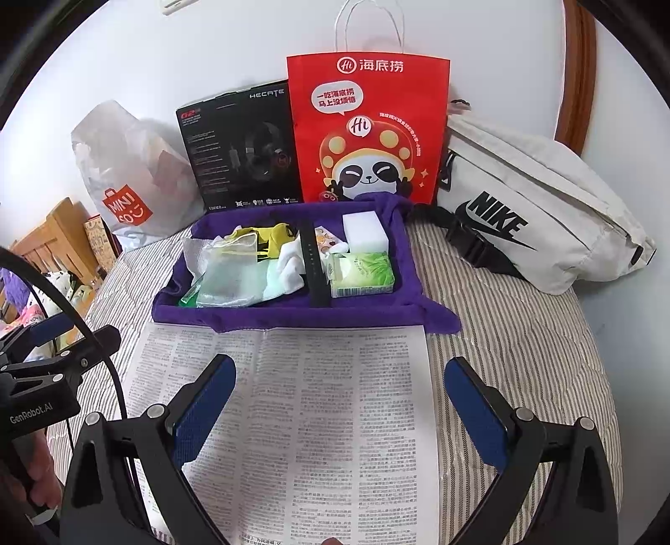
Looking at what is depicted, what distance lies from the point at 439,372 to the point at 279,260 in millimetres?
223

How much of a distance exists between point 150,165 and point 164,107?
169 millimetres

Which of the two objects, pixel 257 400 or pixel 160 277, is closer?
pixel 257 400

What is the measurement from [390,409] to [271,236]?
0.828 feet

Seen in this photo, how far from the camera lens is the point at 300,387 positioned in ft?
0.792

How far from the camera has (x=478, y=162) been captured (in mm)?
304

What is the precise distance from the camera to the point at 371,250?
33.0 cm

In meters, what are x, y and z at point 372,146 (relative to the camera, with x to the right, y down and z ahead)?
(0.047, -0.206, 0.344)

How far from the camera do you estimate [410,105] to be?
290mm

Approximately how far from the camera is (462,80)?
1.039 feet

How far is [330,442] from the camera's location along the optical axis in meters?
0.204

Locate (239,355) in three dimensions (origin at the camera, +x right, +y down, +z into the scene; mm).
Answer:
(-114, 79, 267)

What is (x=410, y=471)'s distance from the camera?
0.180m

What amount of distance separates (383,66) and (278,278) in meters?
0.323

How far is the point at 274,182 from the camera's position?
41.6cm

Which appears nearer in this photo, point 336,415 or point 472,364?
point 336,415

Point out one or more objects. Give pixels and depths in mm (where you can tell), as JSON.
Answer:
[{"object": "yellow pouch", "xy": [274, 239], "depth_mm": 326}, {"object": "purple cloth-lined tray", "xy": [289, 319], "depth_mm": 267}, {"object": "white sponge block", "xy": [364, 230], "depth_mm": 343}, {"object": "clear plastic pouch", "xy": [228, 281]}, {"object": "newspaper sheet", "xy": [318, 419], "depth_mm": 219}, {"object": "black strap", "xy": [314, 268], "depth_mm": 317}]
